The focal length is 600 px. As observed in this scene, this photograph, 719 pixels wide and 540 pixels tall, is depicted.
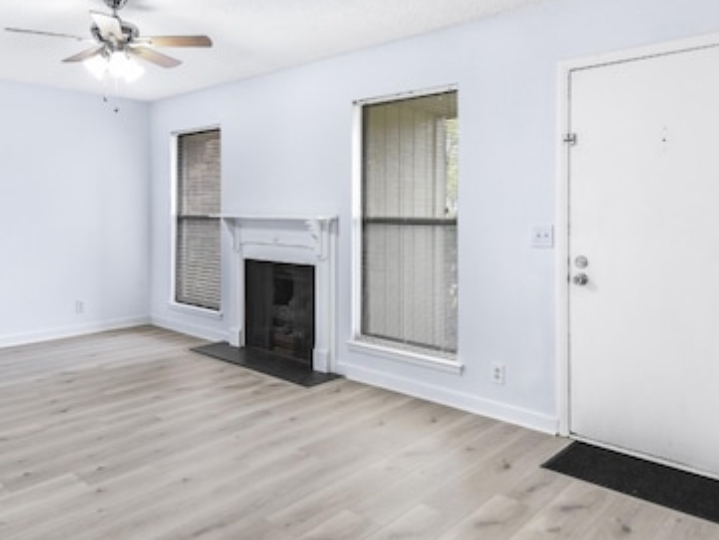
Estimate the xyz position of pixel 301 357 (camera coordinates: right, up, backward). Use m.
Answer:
(-0.51, -0.76, -5.11)

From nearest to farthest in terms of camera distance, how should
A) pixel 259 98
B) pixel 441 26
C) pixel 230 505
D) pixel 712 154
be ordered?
pixel 230 505 → pixel 712 154 → pixel 441 26 → pixel 259 98

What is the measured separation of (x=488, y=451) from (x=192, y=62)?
3724 millimetres

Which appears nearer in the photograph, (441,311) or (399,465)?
(399,465)

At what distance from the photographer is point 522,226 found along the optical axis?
3.75 m

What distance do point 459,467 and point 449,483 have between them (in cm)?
20

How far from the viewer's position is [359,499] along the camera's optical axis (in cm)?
275

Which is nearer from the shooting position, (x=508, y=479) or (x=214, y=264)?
(x=508, y=479)

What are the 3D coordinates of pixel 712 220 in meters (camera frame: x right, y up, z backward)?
(1.71, 0.24, -3.11)

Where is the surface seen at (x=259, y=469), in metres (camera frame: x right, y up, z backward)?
(-0.52, -1.02, -3.02)

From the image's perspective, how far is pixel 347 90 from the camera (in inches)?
181

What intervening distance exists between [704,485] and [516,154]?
2009 mm

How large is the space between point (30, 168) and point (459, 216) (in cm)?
419

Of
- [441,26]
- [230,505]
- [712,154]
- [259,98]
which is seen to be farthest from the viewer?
[259,98]

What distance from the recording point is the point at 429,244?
14.1 ft

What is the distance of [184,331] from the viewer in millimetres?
6252

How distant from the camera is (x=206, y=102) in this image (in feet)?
19.1

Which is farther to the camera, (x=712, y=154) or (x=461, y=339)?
(x=461, y=339)

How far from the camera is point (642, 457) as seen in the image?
11.0ft

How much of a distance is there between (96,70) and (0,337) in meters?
3.22

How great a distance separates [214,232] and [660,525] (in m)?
4.64

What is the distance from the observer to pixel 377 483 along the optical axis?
2.92 metres

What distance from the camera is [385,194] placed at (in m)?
4.56
